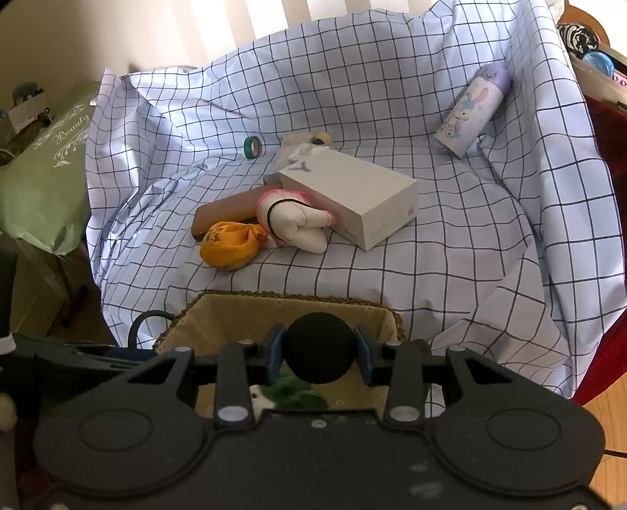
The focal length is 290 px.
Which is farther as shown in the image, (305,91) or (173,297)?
(305,91)

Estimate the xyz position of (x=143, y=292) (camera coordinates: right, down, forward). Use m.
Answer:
(-0.264, 0.050, 0.374)

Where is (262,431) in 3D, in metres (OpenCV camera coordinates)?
(-0.012, 0.035, 0.050)

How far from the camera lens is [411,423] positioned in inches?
2.03

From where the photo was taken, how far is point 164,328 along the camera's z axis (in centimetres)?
34.1

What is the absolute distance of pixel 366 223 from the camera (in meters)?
0.300

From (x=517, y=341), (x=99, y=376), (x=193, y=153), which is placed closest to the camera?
(x=99, y=376)

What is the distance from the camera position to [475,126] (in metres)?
0.398

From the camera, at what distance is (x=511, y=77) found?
0.345 metres

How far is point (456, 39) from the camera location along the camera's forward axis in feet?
1.197

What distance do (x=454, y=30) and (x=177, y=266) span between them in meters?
0.599

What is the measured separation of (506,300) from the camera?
0.230 metres

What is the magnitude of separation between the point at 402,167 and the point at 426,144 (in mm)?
100

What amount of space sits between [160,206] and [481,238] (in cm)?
54.9

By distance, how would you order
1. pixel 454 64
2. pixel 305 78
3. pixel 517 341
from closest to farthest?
pixel 517 341
pixel 454 64
pixel 305 78

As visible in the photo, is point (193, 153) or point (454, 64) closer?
point (454, 64)

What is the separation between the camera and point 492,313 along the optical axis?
23.2 cm

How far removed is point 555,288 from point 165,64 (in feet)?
2.815

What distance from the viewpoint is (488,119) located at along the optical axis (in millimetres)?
392

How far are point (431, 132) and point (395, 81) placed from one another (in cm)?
12.0

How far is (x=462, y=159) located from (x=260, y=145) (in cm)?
41.0

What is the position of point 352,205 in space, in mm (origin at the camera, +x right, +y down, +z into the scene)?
(32, -55, 306)

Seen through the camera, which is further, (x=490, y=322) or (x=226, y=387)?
(x=490, y=322)
